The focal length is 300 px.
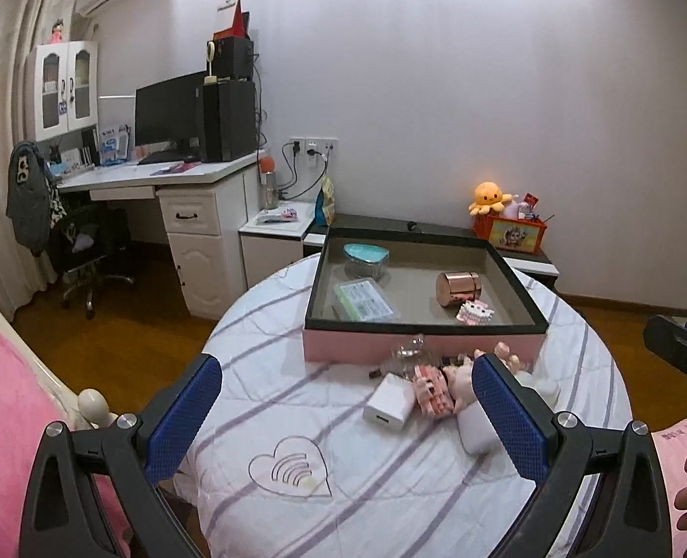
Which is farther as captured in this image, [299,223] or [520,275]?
[299,223]

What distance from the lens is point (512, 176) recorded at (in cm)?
130.1

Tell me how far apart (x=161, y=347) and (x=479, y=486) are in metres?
1.415

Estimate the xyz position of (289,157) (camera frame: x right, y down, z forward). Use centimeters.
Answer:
(-27.8, -61.8, 144.8)

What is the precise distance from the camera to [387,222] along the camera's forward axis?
1.471 m

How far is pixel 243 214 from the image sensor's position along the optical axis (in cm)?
131.6

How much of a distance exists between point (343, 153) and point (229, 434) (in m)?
1.398

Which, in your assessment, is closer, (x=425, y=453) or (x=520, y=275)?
(x=425, y=453)

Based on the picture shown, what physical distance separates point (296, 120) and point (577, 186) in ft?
5.089

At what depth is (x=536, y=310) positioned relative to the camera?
1.052 feet

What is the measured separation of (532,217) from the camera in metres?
1.270

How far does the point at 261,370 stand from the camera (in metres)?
0.306

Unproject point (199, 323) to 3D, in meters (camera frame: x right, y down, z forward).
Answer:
(-0.719, 0.226, 1.380)

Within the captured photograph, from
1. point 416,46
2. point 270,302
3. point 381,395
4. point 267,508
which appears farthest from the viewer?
point 416,46

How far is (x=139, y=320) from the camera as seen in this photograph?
52.92 inches

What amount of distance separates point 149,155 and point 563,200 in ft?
7.816

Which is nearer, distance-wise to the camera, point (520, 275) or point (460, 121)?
point (520, 275)

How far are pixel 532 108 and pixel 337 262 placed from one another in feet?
4.513

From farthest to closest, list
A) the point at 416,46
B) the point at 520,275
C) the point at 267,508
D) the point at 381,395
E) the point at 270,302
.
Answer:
the point at 416,46 > the point at 520,275 > the point at 270,302 > the point at 381,395 > the point at 267,508

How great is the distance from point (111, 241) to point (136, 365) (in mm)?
767

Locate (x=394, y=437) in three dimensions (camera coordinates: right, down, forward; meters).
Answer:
(0.045, 0.143, 0.245)

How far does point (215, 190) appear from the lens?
1055mm

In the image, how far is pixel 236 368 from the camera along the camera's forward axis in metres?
0.304
